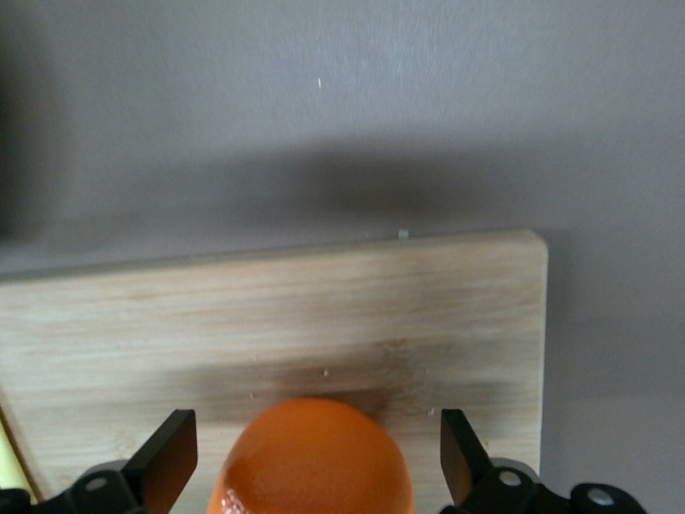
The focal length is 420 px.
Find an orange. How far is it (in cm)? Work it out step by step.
Location: (313, 455)
Edges: (228, 456), (401, 456)
Size in pixels = 401 - 228 = 173 px
Physical size ≈ 5.9 cm
Depth = focal length * physical size / size in pixels = 420 * 5.9 / 173 = 14.3 cm
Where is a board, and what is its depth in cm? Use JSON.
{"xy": [408, 329], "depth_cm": 15.6}
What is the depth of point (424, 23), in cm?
13.7
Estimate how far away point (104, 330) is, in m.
0.17
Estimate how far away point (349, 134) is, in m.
0.15
